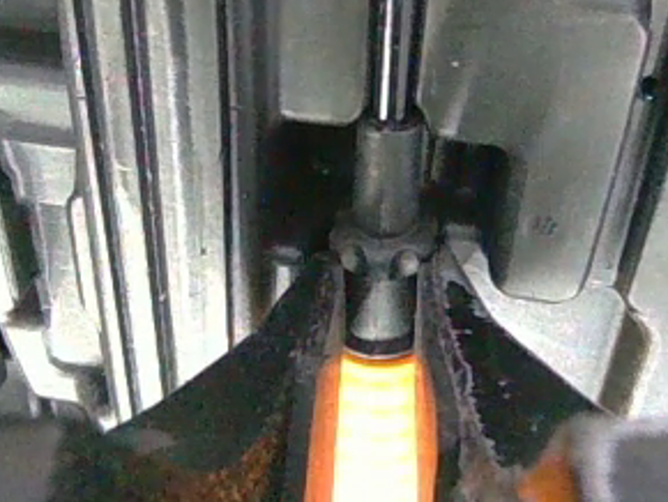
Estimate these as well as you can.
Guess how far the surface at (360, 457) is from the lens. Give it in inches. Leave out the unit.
6.1
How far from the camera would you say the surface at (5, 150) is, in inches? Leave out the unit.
5.7
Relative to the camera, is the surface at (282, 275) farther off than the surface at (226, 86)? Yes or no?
Yes.
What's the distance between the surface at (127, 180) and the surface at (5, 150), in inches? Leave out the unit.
1.1
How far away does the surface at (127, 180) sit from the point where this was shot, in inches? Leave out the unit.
5.1
